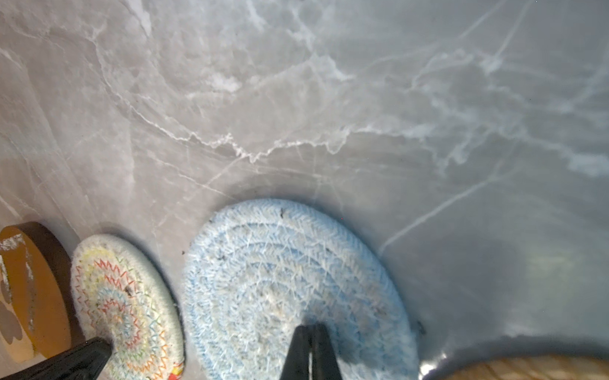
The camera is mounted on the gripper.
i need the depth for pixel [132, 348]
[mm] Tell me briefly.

Pixel [132, 348] lies at roughly 159 mm from the camera.

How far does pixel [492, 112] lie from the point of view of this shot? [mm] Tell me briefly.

Seen from the camera, pixel [492, 112] lies at a depth of 64 mm.

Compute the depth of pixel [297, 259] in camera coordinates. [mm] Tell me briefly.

The distance between the lens and pixel [297, 259] is 92 mm.

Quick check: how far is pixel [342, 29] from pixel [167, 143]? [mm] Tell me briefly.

The estimated distance from pixel [167, 143] to pixel [342, 29] is 92 mm.

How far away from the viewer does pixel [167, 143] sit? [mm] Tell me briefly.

Pixel [167, 143] has a depth from the camera of 123 mm.

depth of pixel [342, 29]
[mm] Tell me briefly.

In camera coordinates, pixel [342, 29] has a depth of 78 mm.

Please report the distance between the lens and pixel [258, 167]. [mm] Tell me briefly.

The camera sees pixel [258, 167] at a depth of 101 mm.

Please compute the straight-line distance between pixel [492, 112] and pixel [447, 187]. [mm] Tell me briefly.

The distance of pixel [492, 112] from pixel [447, 187] is about 21 mm.

